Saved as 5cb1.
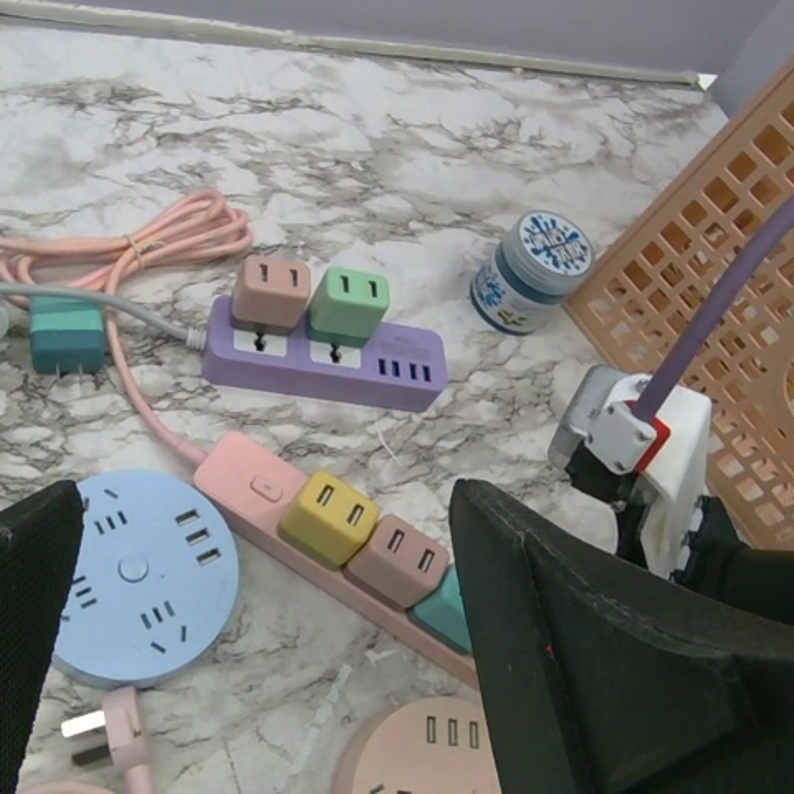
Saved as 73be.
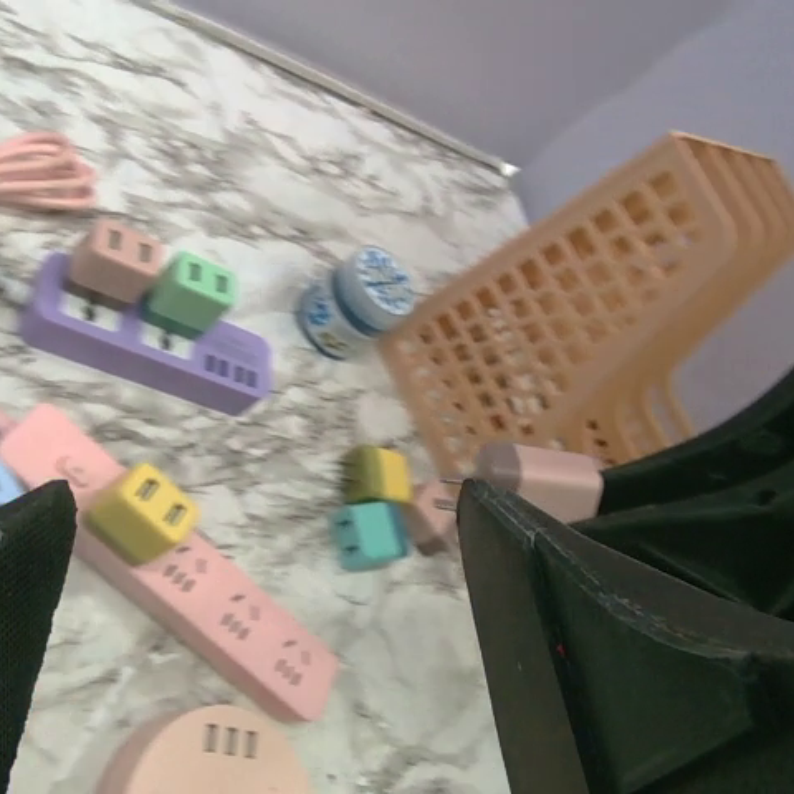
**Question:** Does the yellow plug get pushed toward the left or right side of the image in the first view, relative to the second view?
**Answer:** Right.

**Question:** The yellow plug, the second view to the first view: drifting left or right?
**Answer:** Right.

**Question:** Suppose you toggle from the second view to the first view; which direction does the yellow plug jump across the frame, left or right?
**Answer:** Right.

